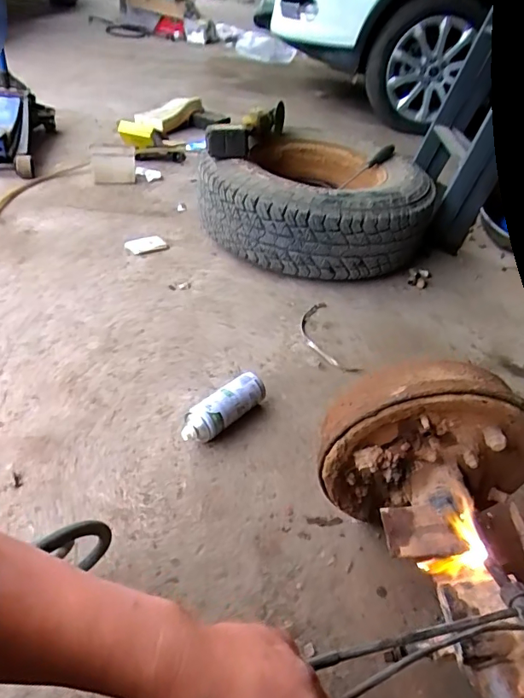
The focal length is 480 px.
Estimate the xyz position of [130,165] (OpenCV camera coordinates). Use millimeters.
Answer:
(-432, -600, 1564)

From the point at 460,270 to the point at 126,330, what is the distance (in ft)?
3.151

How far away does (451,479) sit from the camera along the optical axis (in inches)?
24.52

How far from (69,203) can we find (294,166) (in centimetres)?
70.4

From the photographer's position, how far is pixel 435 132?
1625 mm

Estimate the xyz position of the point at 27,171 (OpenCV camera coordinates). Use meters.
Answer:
(-0.773, -0.584, 1.573)

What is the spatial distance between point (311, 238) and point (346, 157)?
1.500 feet

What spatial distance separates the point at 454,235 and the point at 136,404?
1.131 meters

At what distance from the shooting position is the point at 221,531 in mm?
741

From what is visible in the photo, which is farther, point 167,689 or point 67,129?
point 67,129

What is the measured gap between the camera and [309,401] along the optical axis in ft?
3.291

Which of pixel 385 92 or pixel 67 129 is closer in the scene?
pixel 67 129

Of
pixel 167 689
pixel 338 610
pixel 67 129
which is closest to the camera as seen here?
pixel 167 689

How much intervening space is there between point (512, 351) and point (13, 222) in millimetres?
1403

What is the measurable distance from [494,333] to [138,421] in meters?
0.898

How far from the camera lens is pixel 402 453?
0.634 metres

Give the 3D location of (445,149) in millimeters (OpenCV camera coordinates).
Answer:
(636, -689, 1650)

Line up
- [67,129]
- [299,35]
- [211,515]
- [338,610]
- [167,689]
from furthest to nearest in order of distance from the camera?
[299,35]
[67,129]
[211,515]
[338,610]
[167,689]

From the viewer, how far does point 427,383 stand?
0.594 meters

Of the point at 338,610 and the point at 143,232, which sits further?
the point at 143,232

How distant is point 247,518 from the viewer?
29.97 inches

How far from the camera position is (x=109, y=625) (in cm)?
27.5

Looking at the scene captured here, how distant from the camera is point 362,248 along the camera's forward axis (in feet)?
3.911
